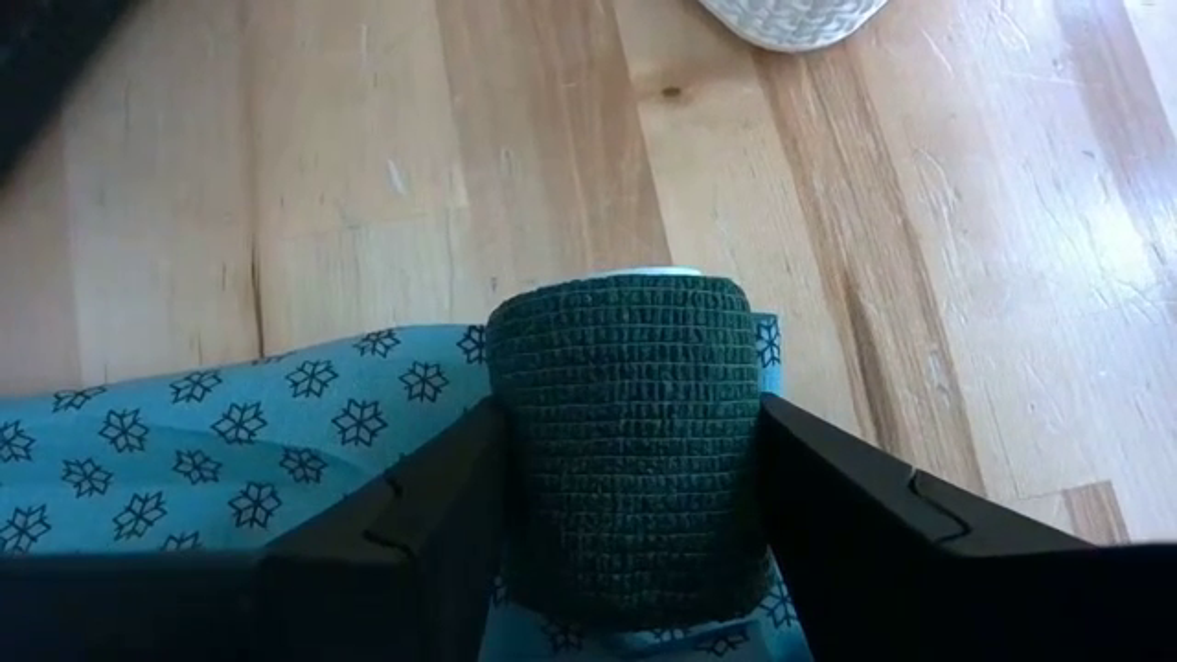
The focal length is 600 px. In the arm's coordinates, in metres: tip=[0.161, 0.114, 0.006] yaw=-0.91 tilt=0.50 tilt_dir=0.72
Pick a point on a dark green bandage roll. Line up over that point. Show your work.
Dark green bandage roll: pixel (626, 442)
Spot straight below the gripper: (638, 431)
Error right in the image ≈ -0.003 m
Error up in the image ≈ -0.001 m
Image right, in the arm's axes = (cos(yaw), sin(yaw)) = (cos(-0.91), sin(-0.91)) = (0.614, -0.790)
Image up, in the arm's axes = (-sin(yaw), cos(yaw)) = (0.790, 0.614)
Move = error right · image right + error up · image up = -0.003 · (0.614, -0.790) + (-0.001) · (0.790, 0.614) = (-0.003, 0.002) m
Goal = tip + move = (0.161, 0.114) + (-0.003, 0.002) = (0.158, 0.116) m
Distance to move = √((-0.003)² + 0.002²) = 0.004 m
Lined up before moving (within 0.02 m)? 0.004 < 0.02, so yes
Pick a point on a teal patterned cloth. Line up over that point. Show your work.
Teal patterned cloth: pixel (205, 462)
Spot straight below the gripper: (638, 431)
Error right in the image ≈ -0.085 m
Error up in the image ≈ -0.007 m
Image right, in the arm's axes = (cos(yaw), sin(yaw)) = (cos(-0.91), sin(-0.91)) = (0.614, -0.790)
Image up, in the arm's axes = (-sin(yaw), cos(yaw)) = (0.790, 0.614)
Move = error right · image right + error up · image up = -0.085 · (0.614, -0.790) + (-0.007) · (0.790, 0.614) = (-0.058, 0.063) m
Goal = tip + move = (0.161, 0.114) + (-0.058, 0.063) = (0.103, 0.177) m
Distance to move = √((-0.058)² + 0.063²) = 0.086 m
Lined up before moving (within 0.02 m)? 0.086 ≥ 0.02, so no
